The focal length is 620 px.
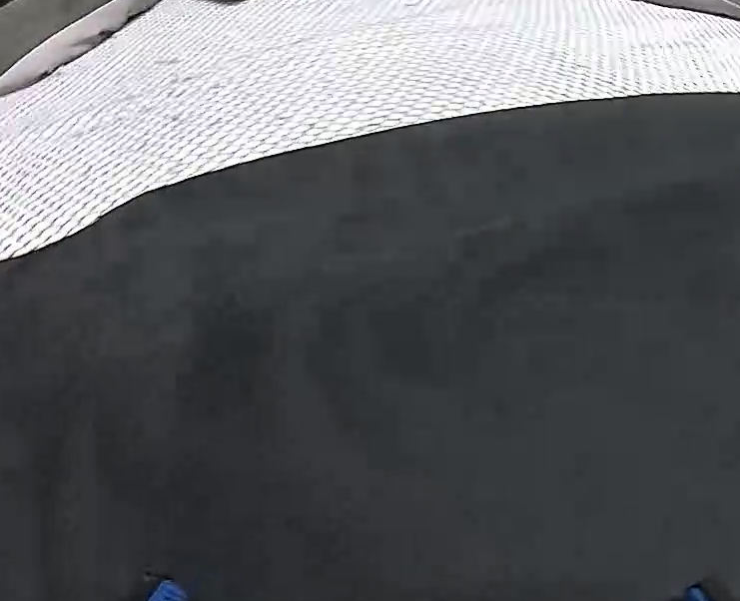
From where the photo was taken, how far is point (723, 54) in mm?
517

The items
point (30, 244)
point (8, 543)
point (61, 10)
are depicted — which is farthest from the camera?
point (61, 10)

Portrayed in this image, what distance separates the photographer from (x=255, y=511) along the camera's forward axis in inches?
5.29

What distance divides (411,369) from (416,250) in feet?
0.169

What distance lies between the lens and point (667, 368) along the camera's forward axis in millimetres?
159

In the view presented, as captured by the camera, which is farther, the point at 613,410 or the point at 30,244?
the point at 30,244

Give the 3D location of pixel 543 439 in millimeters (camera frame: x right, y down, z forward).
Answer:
(42, 33, 144)

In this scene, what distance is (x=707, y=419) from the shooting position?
0.471ft

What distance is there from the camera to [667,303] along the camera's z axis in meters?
0.180

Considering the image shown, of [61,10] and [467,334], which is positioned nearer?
[467,334]

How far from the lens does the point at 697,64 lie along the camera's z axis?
19.58 inches

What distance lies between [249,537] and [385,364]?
61 millimetres

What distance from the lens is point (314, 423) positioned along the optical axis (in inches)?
6.05

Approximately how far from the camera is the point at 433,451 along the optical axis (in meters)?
0.144

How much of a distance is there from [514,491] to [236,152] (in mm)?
281

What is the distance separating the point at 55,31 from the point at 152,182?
365 mm

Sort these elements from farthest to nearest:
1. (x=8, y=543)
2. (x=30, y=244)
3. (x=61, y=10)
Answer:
(x=61, y=10), (x=30, y=244), (x=8, y=543)

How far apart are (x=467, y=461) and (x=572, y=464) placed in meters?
0.025

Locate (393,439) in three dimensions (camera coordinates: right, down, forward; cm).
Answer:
(0.6, 3.4, 14.8)

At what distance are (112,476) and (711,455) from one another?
0.155 meters

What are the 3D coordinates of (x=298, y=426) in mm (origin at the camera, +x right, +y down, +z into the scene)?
(-18, 31, 153)

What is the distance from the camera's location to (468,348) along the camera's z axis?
0.171 m

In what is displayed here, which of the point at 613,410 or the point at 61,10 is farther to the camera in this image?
the point at 61,10
